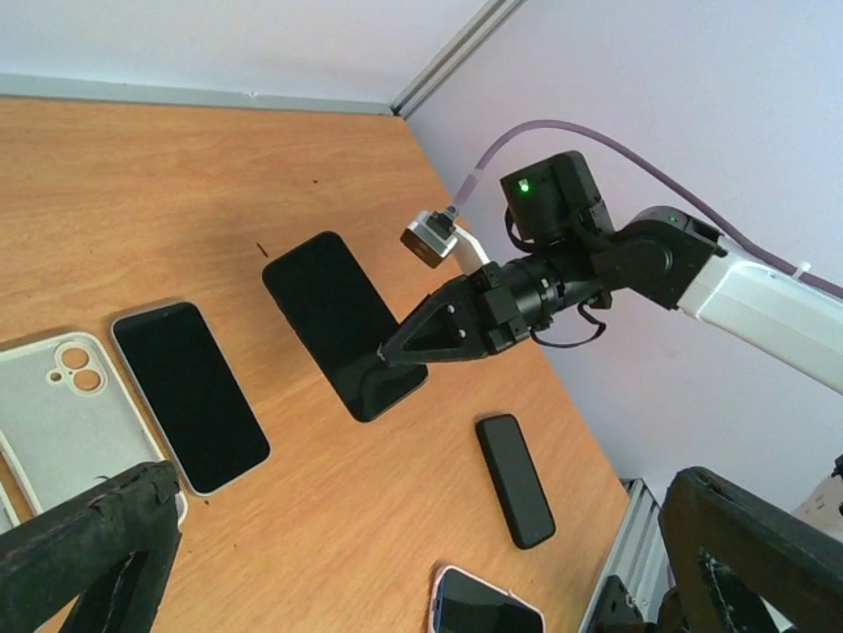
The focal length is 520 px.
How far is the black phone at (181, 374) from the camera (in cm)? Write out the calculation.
Physical span ≈ 14.5 cm
Endpoints: (148, 310), (236, 478)
Apparent span = √((236 − 148)² + (478 − 310)²) = 190 px
Distance from the camera = focal length × physical span ÷ apparent span = 520 × 14.5 ÷ 190 = 39.7 cm
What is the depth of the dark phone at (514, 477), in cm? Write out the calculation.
Physical span ≈ 14.8 cm
Endpoints: (493, 417), (538, 544)
Apparent span = √((538 − 493)² + (544 − 417)²) = 135 px
Distance from the camera = focal length × physical span ÷ apparent span = 520 × 14.8 ÷ 135 = 57.0 cm
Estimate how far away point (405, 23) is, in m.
0.665
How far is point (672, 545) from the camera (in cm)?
9.1
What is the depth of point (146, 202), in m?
0.446
